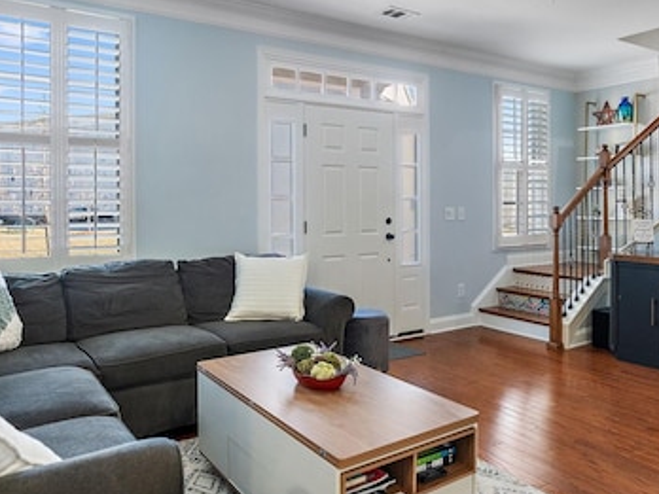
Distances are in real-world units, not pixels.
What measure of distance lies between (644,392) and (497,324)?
1.96 meters

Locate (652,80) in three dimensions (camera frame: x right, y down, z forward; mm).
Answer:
(3519, -1814, 5719)

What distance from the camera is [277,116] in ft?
14.9

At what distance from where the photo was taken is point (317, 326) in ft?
12.2

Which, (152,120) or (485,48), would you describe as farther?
(485,48)

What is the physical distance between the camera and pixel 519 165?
6.04 m

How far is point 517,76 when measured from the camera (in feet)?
19.3

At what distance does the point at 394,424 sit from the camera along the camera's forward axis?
2.00m

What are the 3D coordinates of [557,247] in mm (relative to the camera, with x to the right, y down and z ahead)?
(2059, -4, 4878)

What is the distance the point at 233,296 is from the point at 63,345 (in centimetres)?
107

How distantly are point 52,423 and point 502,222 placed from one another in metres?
4.80

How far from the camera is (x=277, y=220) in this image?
468 centimetres

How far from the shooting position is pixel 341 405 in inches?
87.0

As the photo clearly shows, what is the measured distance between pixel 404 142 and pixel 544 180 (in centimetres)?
209

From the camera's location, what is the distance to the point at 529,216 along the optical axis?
6.18m

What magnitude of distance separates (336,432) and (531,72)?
5.27 meters

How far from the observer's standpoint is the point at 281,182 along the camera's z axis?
465cm

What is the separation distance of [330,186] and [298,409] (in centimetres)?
288

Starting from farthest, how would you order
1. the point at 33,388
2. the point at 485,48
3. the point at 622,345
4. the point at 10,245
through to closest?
the point at 485,48 → the point at 622,345 → the point at 10,245 → the point at 33,388

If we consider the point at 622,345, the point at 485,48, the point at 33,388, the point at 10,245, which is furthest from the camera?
the point at 485,48

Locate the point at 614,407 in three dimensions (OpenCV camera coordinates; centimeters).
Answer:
(180, 101, 345)

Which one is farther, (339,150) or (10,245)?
(339,150)

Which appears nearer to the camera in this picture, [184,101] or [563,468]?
[563,468]
